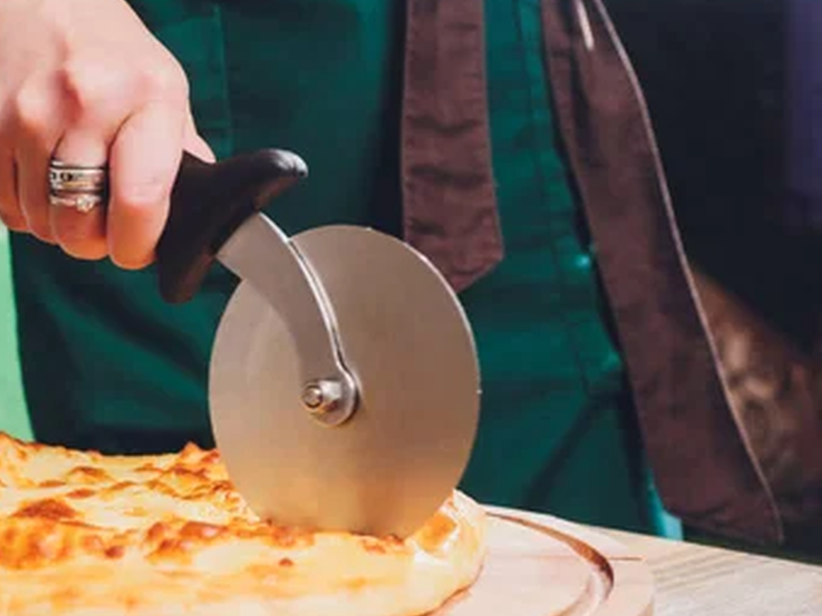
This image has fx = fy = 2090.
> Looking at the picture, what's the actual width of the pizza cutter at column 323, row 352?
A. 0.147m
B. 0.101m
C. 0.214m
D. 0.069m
B.
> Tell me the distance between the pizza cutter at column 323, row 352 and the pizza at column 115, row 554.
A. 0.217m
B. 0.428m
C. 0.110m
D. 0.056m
C.
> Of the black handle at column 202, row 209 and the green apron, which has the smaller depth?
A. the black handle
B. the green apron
A.
